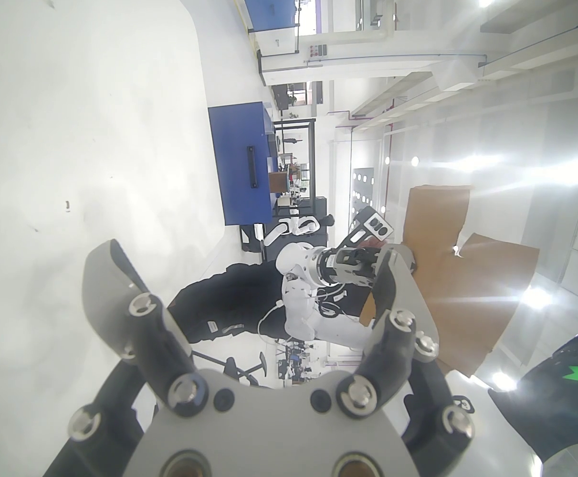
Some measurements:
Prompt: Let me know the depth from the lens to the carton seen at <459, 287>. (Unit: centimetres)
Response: 25.9 cm

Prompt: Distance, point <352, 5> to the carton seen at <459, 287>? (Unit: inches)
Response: 299.2 in

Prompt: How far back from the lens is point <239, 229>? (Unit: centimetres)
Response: 376.0 cm

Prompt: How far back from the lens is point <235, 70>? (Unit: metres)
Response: 3.605 m

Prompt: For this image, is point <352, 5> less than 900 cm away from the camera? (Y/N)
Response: Y

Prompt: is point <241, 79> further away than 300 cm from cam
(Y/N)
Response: Y

